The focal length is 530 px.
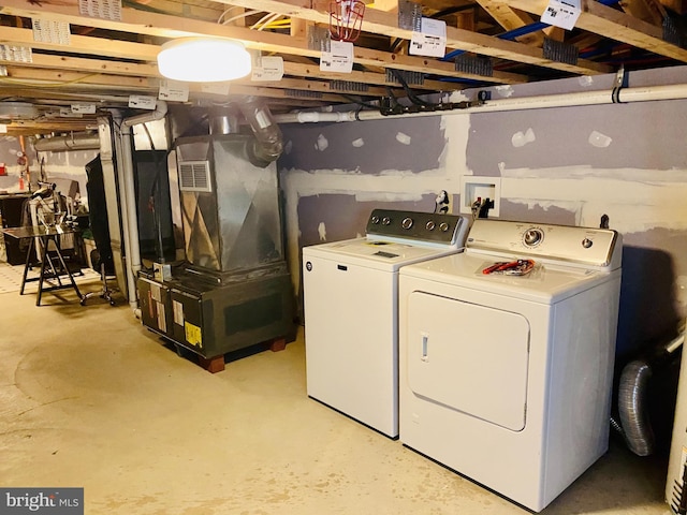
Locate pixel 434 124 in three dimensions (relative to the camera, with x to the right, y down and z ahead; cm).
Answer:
(55, -80, 319)

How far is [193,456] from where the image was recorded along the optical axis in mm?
2547

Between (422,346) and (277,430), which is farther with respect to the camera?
(277,430)

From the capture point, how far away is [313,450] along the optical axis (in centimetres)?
258

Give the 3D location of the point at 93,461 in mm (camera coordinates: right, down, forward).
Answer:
(-1192, 977, 2508)

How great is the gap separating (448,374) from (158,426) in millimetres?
1607

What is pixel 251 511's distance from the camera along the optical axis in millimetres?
2146

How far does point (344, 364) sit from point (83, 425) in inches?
57.4

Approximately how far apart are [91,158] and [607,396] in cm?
663

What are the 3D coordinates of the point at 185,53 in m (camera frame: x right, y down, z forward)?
(-0.54, -0.70, 1.80)

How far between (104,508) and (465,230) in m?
2.15

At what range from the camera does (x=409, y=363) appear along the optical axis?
243 centimetres

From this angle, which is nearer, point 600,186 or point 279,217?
point 600,186

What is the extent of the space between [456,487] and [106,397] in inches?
83.3

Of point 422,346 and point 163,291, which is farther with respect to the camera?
point 163,291

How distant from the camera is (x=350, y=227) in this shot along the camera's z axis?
385 cm

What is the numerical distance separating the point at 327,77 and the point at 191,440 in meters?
1.97

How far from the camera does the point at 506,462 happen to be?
7.04 ft

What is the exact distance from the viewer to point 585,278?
7.02 ft

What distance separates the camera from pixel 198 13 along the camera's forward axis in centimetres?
204

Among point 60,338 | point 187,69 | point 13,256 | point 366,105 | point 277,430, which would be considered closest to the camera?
point 187,69

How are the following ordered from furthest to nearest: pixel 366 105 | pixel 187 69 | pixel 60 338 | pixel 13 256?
pixel 13 256
pixel 60 338
pixel 366 105
pixel 187 69

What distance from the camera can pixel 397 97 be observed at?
3.35 meters
